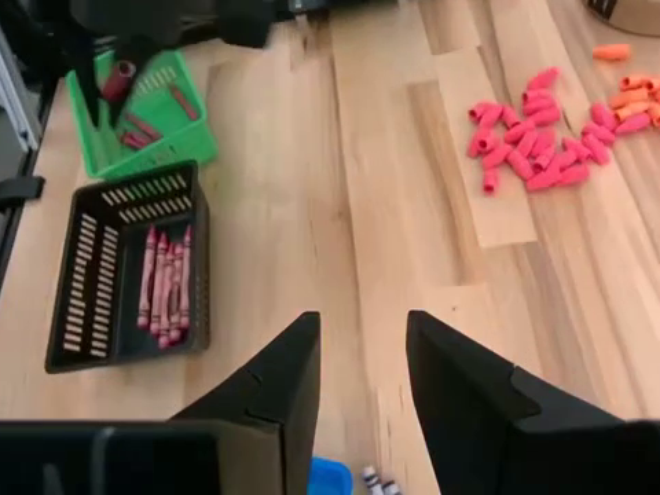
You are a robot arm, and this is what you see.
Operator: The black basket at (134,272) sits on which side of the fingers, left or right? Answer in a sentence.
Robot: Relative to the end effector, the black basket at (134,272) falls on the left.
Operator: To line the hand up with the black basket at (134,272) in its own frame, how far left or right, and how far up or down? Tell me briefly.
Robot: Move 17.5 cm to the left and 9.7 cm down.
